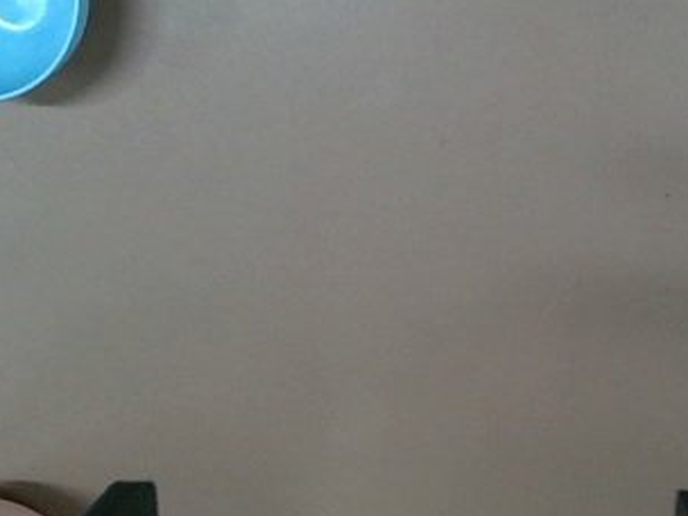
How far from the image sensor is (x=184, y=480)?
67.9 centimetres

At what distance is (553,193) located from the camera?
0.583 metres

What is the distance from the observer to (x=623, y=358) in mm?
602

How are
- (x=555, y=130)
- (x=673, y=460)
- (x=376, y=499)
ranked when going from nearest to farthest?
(x=555, y=130) → (x=673, y=460) → (x=376, y=499)

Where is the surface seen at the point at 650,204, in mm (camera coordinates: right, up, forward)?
(208, 36, 573)

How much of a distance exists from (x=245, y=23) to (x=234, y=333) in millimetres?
216

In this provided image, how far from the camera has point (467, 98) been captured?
578 millimetres

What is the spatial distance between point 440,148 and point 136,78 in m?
0.210

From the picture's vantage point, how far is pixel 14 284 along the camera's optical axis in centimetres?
66.3

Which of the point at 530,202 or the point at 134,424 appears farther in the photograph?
the point at 134,424

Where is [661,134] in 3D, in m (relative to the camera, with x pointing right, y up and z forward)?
(0.212, 0.082, 0.561)

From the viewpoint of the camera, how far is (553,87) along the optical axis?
56.6 cm

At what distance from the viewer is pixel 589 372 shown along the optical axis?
60.8 cm

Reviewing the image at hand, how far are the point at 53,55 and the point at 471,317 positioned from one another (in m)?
0.325

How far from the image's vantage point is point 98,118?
0.624 meters

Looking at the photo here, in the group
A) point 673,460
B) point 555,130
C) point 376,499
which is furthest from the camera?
point 376,499

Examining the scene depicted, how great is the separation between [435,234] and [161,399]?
23.4 centimetres

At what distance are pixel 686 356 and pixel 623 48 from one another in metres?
0.219

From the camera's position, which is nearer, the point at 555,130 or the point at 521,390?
the point at 555,130

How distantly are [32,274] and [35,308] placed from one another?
0.98 inches

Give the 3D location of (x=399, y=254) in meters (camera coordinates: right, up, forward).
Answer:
(0.039, 0.003, 0.611)

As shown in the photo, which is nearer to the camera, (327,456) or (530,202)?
(530,202)

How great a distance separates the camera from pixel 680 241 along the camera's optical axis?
0.576 metres
